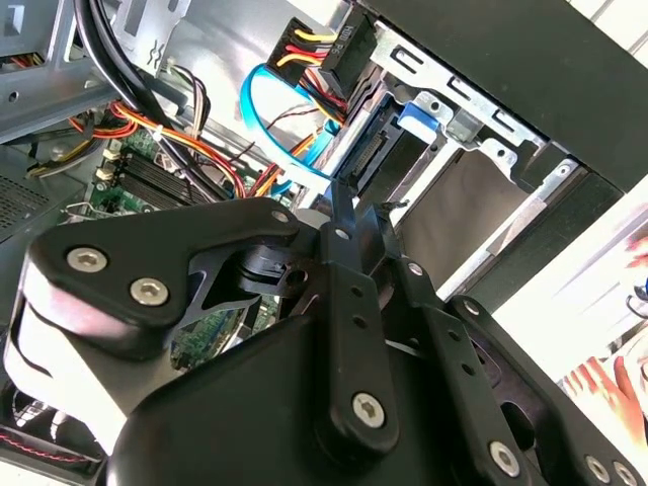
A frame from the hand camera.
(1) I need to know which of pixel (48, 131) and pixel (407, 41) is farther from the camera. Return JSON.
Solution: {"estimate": "pixel (48, 131)"}
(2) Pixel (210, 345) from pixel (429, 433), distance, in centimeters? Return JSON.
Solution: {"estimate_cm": 40.2}
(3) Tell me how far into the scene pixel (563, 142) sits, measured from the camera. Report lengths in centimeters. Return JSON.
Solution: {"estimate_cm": 15.1}
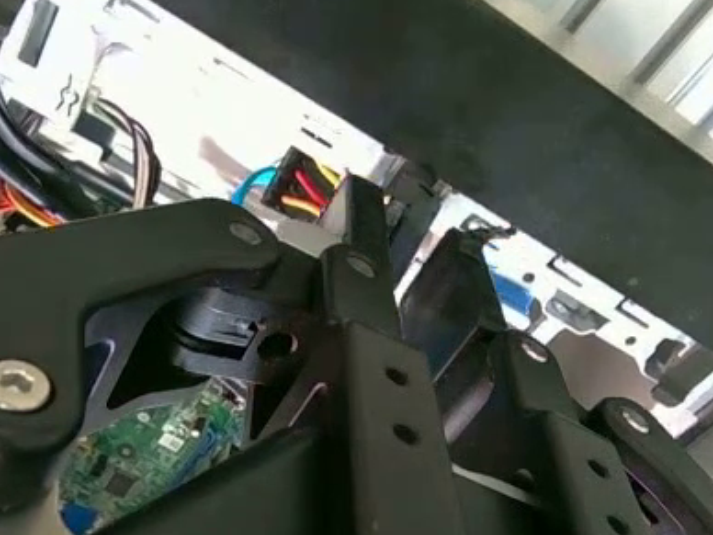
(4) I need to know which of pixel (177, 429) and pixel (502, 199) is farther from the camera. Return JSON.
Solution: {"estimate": "pixel (177, 429)"}
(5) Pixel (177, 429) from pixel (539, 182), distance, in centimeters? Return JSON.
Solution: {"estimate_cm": 32.3}
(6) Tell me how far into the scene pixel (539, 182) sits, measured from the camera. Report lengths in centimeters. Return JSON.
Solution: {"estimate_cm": 16.0}
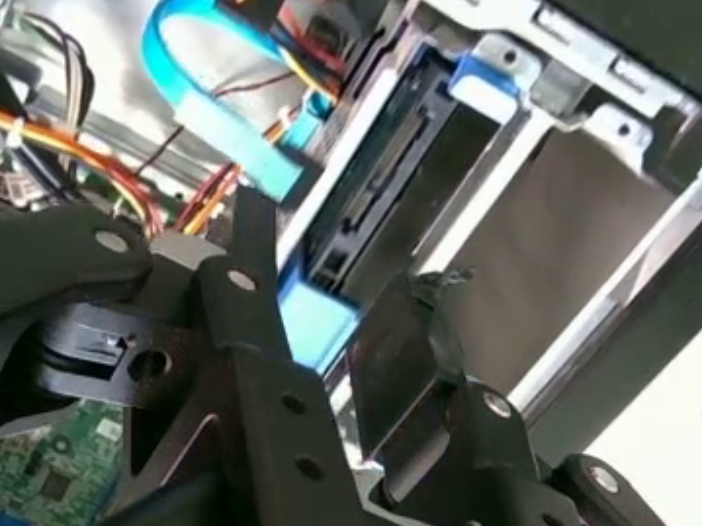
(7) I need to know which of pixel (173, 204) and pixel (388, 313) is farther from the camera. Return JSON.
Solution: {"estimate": "pixel (173, 204)"}
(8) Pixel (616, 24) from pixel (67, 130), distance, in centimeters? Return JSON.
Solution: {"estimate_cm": 19.5}
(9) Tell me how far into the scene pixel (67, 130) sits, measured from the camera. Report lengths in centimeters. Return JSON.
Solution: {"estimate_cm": 28.6}
